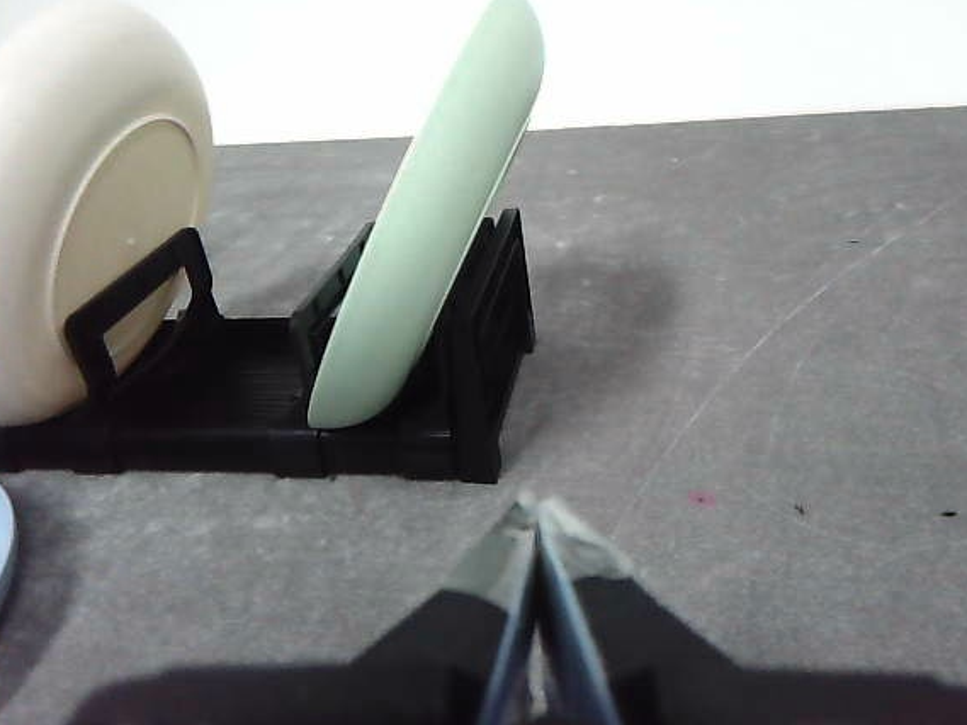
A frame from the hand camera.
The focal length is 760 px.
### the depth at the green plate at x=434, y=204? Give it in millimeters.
242 mm

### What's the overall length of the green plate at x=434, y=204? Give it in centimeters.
17.4 cm

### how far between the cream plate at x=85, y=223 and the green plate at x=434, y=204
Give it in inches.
6.4 in

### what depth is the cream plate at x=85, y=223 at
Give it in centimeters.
30.8 cm

